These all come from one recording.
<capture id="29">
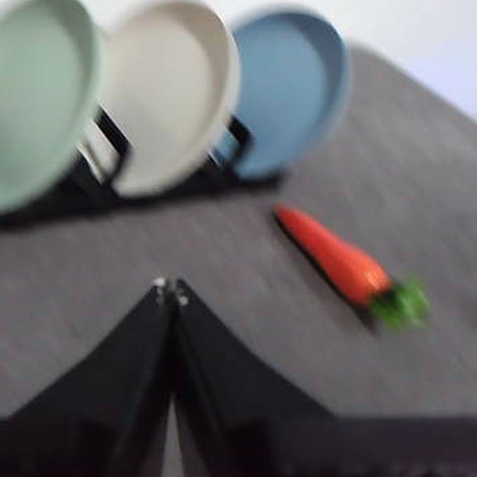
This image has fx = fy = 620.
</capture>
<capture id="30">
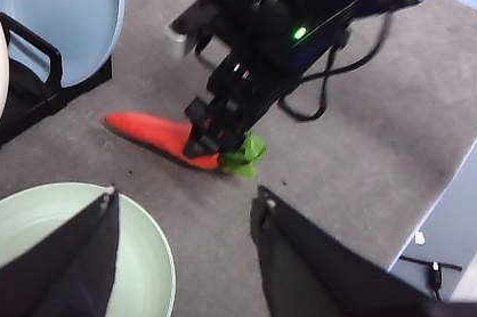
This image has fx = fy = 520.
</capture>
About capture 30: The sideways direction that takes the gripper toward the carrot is left.
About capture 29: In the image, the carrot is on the right.
